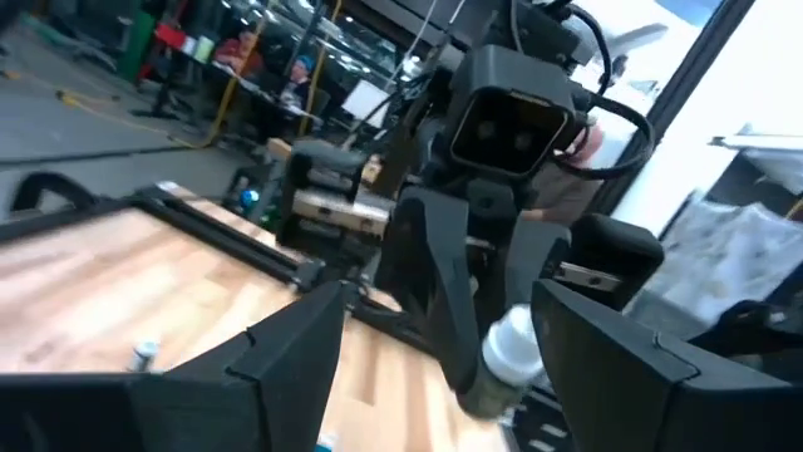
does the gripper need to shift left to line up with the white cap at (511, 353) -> no
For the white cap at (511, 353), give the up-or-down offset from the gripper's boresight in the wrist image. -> 2.0 cm down
